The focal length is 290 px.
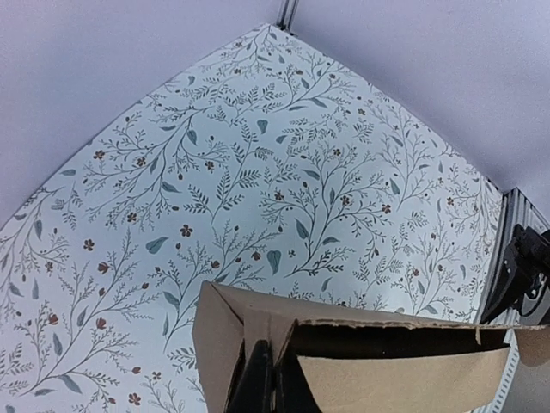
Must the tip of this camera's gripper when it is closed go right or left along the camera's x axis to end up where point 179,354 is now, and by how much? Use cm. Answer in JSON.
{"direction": "left", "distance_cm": 11.5}

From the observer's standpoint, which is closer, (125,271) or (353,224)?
(125,271)

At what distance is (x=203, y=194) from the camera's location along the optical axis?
0.411 meters

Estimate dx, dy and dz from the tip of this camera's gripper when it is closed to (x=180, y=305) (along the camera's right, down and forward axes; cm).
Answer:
(-11.7, 7.8, 24.9)

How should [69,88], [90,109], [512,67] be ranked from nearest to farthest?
[69,88] → [90,109] → [512,67]

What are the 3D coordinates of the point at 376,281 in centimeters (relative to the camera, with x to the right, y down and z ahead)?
(15.4, 11.8, 40.4)

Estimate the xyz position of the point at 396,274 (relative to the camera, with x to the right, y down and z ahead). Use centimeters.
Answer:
(19.1, 11.3, 41.5)

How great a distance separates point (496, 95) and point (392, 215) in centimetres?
37.4

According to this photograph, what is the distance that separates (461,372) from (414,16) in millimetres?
616

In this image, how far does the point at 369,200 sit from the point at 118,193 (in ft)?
1.282

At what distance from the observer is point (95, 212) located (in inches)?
14.42

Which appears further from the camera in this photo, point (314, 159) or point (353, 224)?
point (314, 159)

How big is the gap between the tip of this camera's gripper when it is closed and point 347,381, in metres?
0.073

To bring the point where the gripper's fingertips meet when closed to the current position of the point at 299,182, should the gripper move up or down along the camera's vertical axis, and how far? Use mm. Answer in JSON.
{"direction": "up", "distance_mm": 82}

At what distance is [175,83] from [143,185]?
212mm

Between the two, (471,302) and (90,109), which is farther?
(471,302)

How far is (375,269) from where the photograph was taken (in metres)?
0.412

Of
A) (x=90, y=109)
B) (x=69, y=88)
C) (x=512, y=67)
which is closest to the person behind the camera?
(x=69, y=88)

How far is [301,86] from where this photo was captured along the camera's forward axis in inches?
21.33

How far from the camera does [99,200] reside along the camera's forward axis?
374 millimetres

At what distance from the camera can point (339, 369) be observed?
13.6 cm

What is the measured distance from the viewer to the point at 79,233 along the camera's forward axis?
0.349 meters

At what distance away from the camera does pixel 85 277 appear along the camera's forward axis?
0.328 metres

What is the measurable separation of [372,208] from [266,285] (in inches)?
8.34

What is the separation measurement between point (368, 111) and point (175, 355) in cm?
54.0

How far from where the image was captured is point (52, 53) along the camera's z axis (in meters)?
0.256

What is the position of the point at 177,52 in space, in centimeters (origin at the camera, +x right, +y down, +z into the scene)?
(-17.0, -26.7, 45.9)
